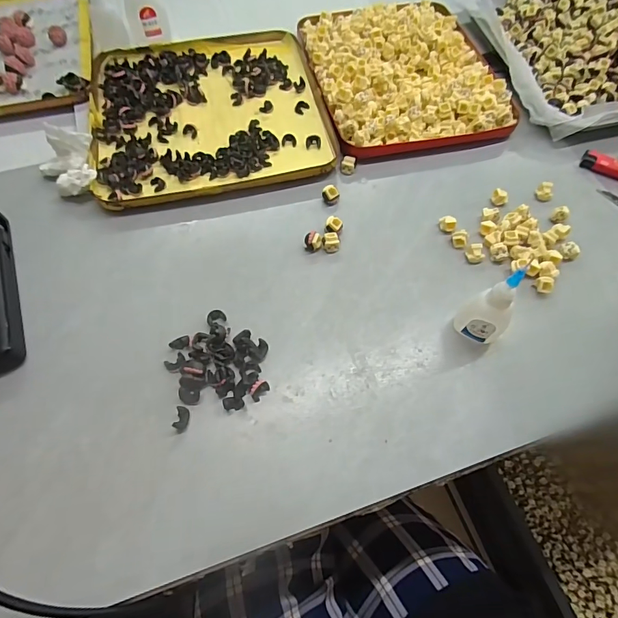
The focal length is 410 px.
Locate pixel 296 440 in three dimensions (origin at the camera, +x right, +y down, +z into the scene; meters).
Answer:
(-0.009, 0.096, 0.299)

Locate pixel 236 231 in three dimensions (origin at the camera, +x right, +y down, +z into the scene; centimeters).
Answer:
(-6.7, -7.2, 38.3)

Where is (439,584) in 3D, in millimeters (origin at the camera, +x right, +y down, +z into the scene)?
(122, 258, 381)

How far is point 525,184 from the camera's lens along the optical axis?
40.9 cm

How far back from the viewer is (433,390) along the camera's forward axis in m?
0.32

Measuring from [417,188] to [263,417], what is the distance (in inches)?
10.55

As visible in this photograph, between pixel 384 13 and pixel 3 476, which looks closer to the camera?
pixel 3 476

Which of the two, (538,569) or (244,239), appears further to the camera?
(538,569)

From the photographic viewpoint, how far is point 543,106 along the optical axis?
16.96 inches

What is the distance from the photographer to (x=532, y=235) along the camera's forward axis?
0.36 meters

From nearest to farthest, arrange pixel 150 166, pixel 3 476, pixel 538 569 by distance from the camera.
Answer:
pixel 3 476, pixel 150 166, pixel 538 569

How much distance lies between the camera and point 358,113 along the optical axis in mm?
417

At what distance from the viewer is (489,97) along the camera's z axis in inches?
16.70

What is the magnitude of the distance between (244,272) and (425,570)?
33.0 cm

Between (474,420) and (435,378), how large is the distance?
0.04 metres

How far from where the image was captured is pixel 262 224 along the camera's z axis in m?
0.39

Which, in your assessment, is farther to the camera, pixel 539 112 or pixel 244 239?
pixel 539 112

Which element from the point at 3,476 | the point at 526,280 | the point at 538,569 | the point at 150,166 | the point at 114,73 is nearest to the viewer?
the point at 3,476

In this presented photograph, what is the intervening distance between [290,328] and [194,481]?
13.4 cm

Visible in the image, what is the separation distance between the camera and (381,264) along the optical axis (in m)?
0.37

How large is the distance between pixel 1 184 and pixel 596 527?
3.668ft

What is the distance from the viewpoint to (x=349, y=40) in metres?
0.47

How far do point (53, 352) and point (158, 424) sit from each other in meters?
0.11
